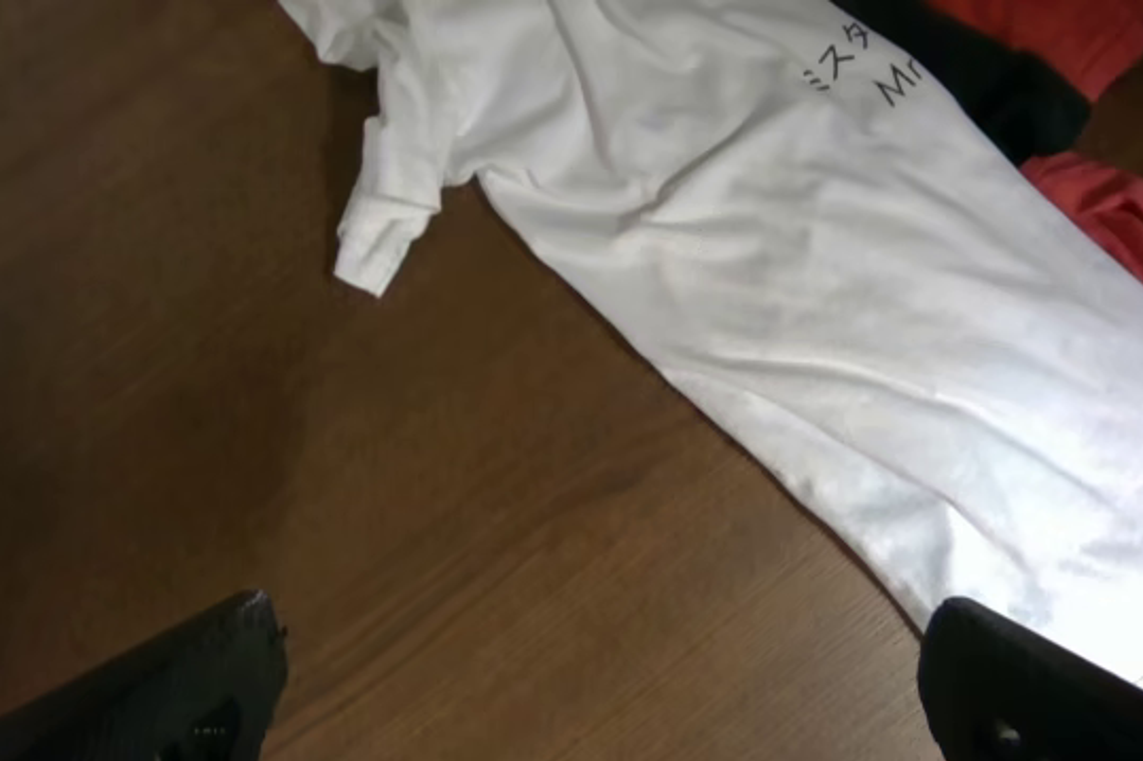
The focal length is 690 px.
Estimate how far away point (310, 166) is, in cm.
34.5
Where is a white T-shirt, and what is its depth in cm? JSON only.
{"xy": [741, 170], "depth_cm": 30.9}
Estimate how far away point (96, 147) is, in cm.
34.9
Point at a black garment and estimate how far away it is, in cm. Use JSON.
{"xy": [1023, 104], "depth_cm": 31.5}
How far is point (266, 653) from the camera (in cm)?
9.1
